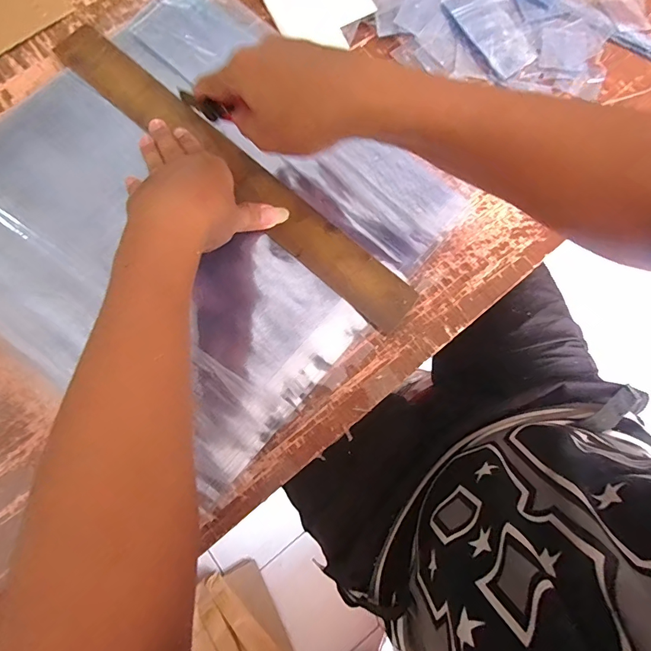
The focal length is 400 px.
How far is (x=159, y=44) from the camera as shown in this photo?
415mm

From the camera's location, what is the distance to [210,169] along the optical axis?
0.976 feet

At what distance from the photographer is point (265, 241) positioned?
38.0 centimetres

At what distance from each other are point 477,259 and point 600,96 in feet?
0.790

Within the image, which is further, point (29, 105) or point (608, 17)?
point (608, 17)

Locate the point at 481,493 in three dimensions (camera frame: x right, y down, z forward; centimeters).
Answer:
(12.8, 13.8, 33.3)

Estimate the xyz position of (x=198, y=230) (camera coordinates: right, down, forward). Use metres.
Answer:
(-0.079, -0.059, 0.253)

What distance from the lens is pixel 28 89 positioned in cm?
40.7

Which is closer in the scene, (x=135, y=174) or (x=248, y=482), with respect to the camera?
(x=248, y=482)

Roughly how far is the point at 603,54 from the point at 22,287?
0.629m

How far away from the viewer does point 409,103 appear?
24.5 centimetres

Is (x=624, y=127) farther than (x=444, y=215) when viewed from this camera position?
No

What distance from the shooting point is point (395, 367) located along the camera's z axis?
1.196 ft

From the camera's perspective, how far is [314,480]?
0.512 metres

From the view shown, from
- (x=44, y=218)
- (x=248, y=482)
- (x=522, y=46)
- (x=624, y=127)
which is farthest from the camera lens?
(x=522, y=46)

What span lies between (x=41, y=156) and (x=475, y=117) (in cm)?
39.4

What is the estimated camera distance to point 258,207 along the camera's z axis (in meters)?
0.366

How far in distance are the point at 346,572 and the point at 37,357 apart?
389 millimetres

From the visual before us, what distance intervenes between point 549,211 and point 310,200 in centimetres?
21.2

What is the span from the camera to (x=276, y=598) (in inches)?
44.01

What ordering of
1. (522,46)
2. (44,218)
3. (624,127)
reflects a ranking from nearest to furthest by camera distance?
1. (624,127)
2. (44,218)
3. (522,46)

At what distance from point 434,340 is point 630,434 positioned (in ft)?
0.964

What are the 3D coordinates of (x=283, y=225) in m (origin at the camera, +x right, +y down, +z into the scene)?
(-0.039, -0.093, 0.376)
